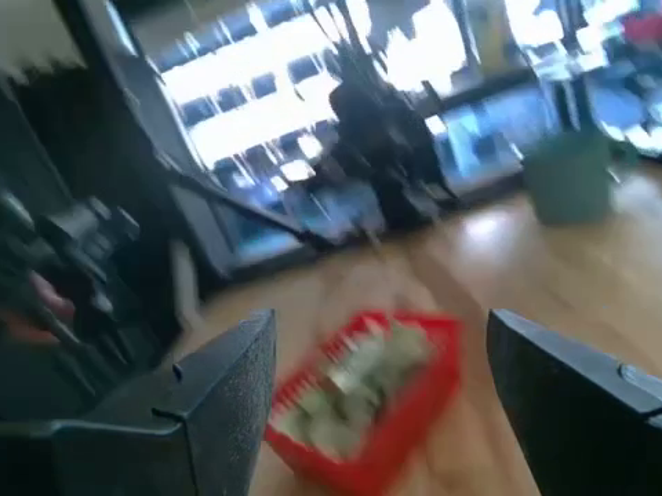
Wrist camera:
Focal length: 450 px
Q1. Compute the distance from the fingertips to the red basket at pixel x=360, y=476.
A1. 19.8 cm

